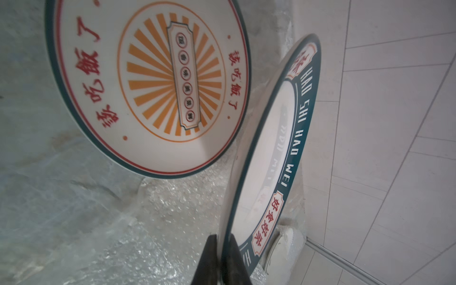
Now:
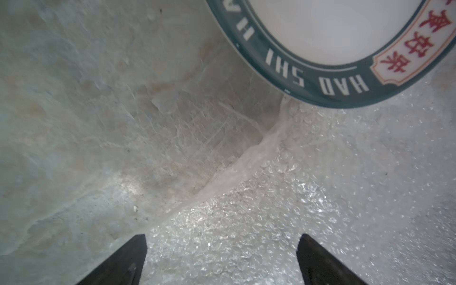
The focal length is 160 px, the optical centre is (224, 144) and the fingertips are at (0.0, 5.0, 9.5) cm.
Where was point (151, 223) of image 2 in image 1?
out of view
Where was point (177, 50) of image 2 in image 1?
[19, 136]
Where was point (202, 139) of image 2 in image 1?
[38, 220]
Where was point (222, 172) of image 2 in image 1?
[64, 248]
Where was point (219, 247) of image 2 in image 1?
out of view
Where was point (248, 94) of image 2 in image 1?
[106, 178]
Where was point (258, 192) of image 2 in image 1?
[106, 263]
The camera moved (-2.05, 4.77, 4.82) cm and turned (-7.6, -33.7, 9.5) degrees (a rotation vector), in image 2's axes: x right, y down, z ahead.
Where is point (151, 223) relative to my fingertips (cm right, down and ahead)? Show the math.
Same point in image 1: out of view, so can't triangulate
Depth ≈ 12.5 cm
Right of the camera ≈ -5.7 cm
Down from the camera ≈ 5.9 cm
From the fingertips = (right, down, depth) - fingertips = (-5.7, 5.9, 12.5) - (0.0, 5.0, 9.5) = (-5.7, 0.9, 3.0) cm
If I closed now, would that point be between the fingertips? no
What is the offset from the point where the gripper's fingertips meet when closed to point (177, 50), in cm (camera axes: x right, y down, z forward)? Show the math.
Same point in image 1: (19, 136)
Lens distortion: small
Corrected for the turn = (19, 136) rotated by (7.6, 33.7, -9.5) degrees = (170, 137)
Shift in y = 137 - 50 = 87 px
Pixels from centre = 137 - 144 = -7 px
Depth = (focal length × move down - pixels from centre × move ahead) / shift = (160 × 4.77 - (-7) × 4.82) / 87 = (763.2 - (-33.74)) / 87 = 796.94 / 87 = 9.2 cm
Right of the camera ≈ -2.7 cm
Down from the camera ≈ -5.0 cm
From the fingertips = (right, down, depth) - fingertips = (-2.7, -5.0, 9.2) - (0.0, 5.0, 9.5) = (-2.7, -10.0, -0.3) cm
If I closed now, would that point be between the fingertips? no
